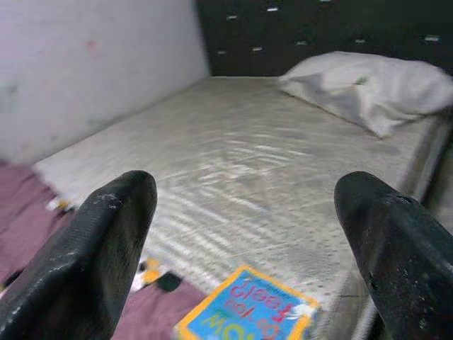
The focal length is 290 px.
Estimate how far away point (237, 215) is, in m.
0.658
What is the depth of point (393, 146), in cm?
77.1
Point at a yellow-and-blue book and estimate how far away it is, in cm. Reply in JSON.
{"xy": [250, 307], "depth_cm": 45.3}
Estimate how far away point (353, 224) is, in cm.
9.0
